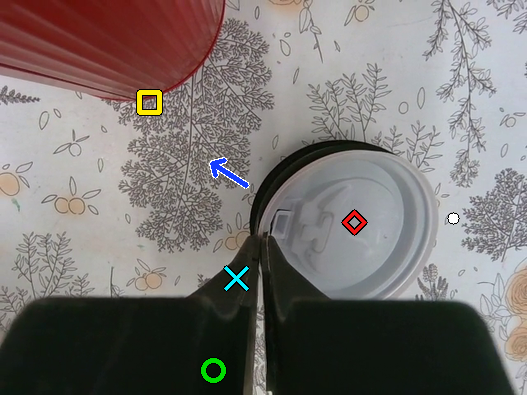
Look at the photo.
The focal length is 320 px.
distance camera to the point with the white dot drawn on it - 0.200 meters.
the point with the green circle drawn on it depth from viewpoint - 0.041 meters.
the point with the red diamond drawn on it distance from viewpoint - 0.168 meters.
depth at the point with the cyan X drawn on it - 0.093 meters.
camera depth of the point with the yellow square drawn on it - 0.171 meters.
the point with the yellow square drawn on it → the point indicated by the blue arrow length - 0.046 meters.
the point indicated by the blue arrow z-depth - 0.181 meters.
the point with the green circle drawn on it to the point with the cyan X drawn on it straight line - 0.052 meters.
